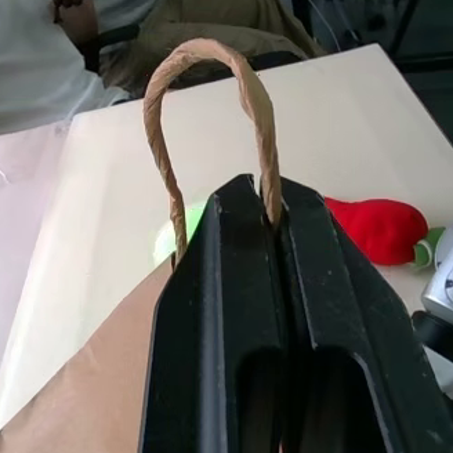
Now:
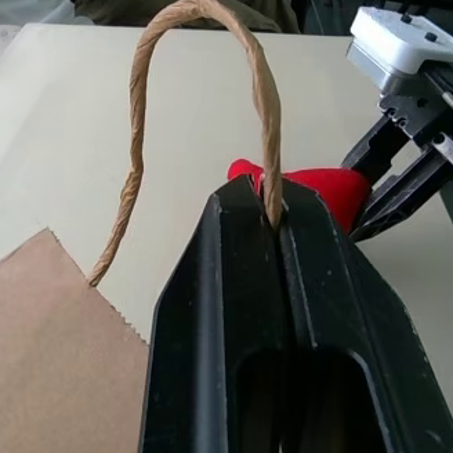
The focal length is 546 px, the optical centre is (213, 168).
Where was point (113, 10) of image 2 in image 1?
[134, 69]
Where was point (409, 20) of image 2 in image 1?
moved
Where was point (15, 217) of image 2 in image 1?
[120, 290]
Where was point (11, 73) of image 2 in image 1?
[76, 166]
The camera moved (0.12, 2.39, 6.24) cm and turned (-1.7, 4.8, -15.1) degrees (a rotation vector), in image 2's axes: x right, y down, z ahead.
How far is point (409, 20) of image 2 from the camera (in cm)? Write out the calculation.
In image 1: it moved, so can't triangulate
Depth ≈ 25.6 cm
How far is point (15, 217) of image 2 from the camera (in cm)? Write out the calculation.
In image 1: (120, 290)
Lens distortion: small
With the camera's turn undone = (120, 290) rotated by (1.7, -4.8, 15.1) degrees = (46, 241)
Shift in x = 46 - 15 = 31 px
Pixels from centre = 46 - 213 = -167 px
Depth = (focal length · move right - pixels from centre · move ahead) / shift = (546 · 0.12 - (-167) · 6.24) / 31 = (65.52 - (-1042.08)) / 31 = 1107.6 / 31 = 35.7 cm
